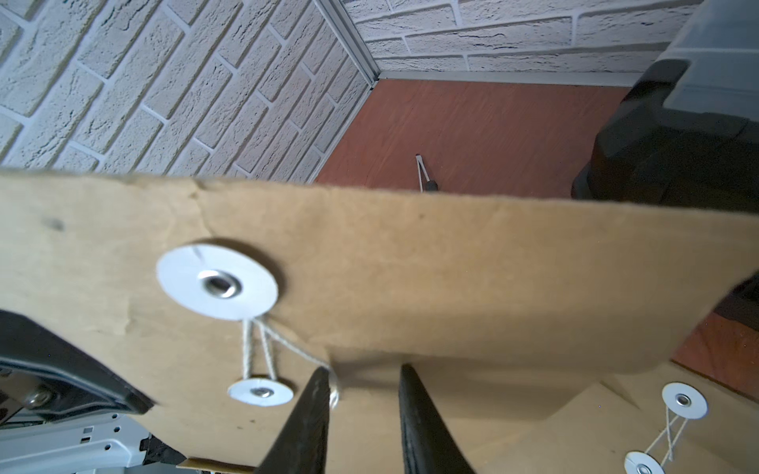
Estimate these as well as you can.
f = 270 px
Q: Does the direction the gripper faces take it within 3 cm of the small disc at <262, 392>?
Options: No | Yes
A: No
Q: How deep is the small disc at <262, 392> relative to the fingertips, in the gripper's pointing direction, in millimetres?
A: 8 mm.
